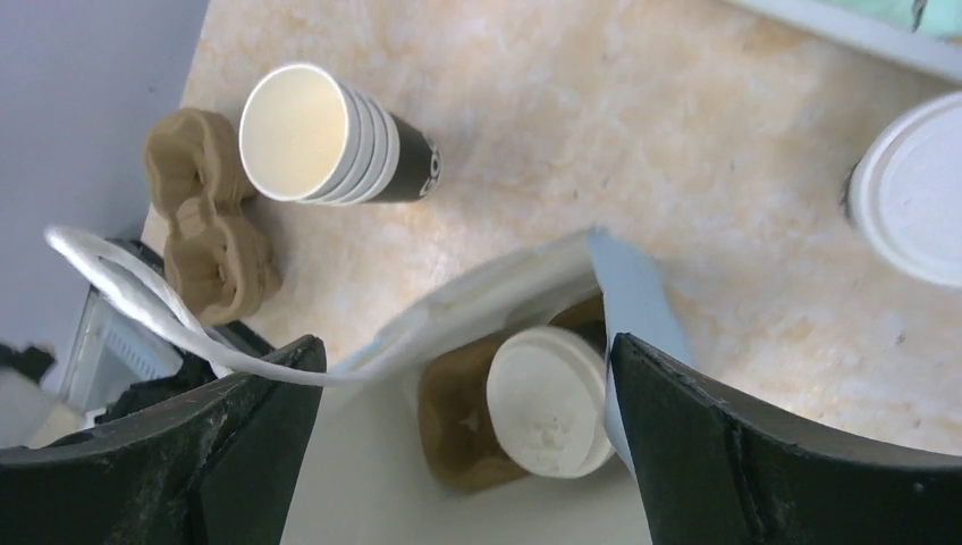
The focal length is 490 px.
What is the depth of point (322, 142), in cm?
38.5
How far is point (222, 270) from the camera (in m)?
0.52
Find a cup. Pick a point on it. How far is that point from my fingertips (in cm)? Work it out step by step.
Where the fingertips would meet: pixel (468, 343), depth ≈ 14.9 cm
Cup: pixel (903, 187), depth ≈ 22.2 cm
Ahead = object depth − fingertip depth = 22.2 − 14.9 = 7.3 cm
Right of the fingertips ≈ 19.8 cm
Down from the fingertips ≈ -6.1 cm
Straight-line distance = √(ahead² + right² + down²) = √(7.3² + 19.8² + (-6.1)²) = 22.0 cm
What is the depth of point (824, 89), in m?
0.33
